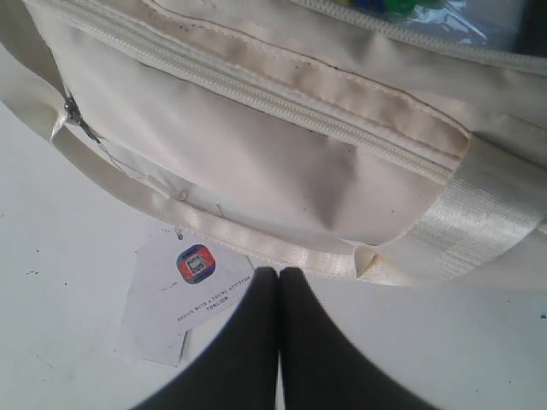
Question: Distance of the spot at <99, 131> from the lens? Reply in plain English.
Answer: The camera is separated from the spot at <99, 131> by 25.8 cm.

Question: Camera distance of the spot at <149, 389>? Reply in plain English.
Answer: In camera coordinates, the spot at <149, 389> has a depth of 29.8 cm.

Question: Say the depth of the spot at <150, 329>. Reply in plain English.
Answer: The spot at <150, 329> sits 30.4 cm from the camera.

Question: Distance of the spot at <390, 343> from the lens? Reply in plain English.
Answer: The range from the camera to the spot at <390, 343> is 29.2 cm.

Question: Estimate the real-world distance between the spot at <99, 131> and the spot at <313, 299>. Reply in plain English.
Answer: Taking depth into account, the spot at <99, 131> and the spot at <313, 299> are 20.7 cm apart.

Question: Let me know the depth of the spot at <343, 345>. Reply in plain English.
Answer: Relative to the camera, the spot at <343, 345> sits at a depth of 7.8 cm.

